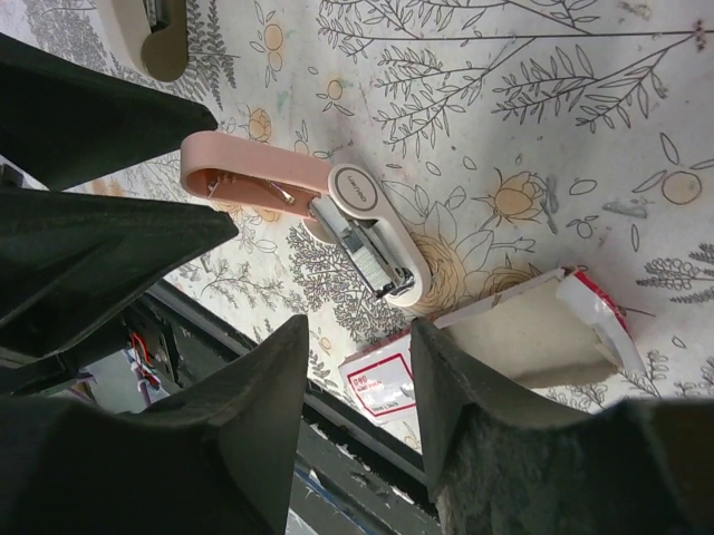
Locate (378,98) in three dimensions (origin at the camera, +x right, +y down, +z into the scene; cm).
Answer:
(0.7, -7.0, 17.4)

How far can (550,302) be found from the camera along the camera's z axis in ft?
0.48

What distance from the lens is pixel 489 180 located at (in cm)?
15.6

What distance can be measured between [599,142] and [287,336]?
10.8 cm

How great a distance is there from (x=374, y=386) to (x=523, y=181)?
11.8 centimetres

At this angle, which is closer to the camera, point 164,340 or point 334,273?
point 334,273

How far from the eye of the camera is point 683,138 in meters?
0.12

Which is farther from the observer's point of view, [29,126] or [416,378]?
[29,126]

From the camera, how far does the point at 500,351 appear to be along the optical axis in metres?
0.18

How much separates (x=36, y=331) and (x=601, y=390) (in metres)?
0.20

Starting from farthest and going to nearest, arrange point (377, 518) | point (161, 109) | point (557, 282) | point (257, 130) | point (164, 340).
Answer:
point (164, 340), point (377, 518), point (257, 130), point (161, 109), point (557, 282)

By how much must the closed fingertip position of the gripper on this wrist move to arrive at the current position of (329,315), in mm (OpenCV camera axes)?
(-17, 6, 97)

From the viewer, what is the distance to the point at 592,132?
0.13 m

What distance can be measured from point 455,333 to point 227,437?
0.456 ft

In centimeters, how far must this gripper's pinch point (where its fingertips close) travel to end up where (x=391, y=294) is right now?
5.0

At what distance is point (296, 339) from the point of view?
121 millimetres

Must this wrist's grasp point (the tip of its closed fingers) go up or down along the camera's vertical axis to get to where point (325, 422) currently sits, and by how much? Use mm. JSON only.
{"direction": "down", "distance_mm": 86}

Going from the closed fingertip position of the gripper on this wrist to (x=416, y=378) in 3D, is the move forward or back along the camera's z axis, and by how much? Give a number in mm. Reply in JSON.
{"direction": "back", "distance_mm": 25}

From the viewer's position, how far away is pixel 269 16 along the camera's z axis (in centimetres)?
19.5

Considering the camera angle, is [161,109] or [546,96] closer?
[546,96]

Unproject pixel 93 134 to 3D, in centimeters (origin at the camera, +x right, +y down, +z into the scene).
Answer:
(-10.2, -5.3, 16.4)

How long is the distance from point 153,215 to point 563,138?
0.13 m

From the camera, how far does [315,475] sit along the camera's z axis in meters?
0.33

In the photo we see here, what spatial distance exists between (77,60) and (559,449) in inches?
16.89

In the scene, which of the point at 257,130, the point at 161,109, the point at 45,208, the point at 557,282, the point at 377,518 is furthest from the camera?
the point at 377,518

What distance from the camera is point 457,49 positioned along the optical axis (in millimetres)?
147

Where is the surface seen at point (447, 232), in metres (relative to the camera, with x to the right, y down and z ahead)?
(0.035, -0.016, 0.176)
